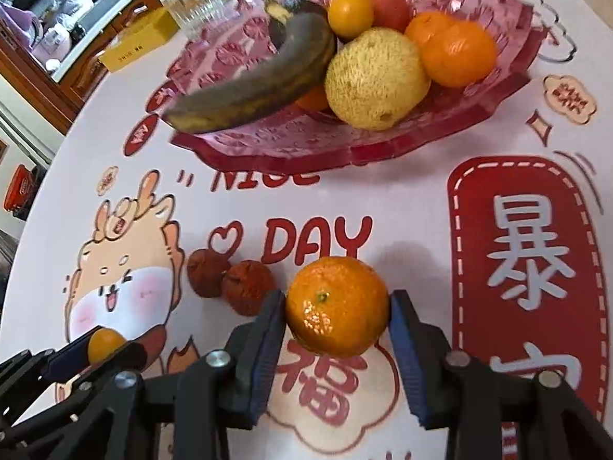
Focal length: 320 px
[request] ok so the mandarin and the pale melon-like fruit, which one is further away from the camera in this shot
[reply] the pale melon-like fruit
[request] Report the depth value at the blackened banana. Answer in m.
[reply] 0.162 metres
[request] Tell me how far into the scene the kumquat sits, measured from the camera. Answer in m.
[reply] 0.139 metres
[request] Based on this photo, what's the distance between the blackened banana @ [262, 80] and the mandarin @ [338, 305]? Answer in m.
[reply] 0.127 metres
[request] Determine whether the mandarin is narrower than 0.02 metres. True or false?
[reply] false
